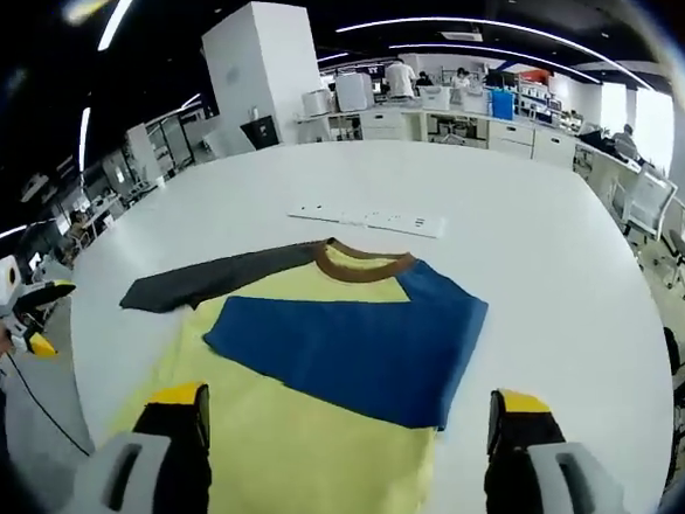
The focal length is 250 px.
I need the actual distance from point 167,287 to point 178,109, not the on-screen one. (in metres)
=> ~7.207 metres
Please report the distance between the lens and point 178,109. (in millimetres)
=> ~4639 millimetres
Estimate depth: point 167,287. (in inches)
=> ~14.6 inches
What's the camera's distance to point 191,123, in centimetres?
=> ~497.6 centimetres
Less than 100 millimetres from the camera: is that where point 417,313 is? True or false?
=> false
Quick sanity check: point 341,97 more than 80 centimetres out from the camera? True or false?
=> true
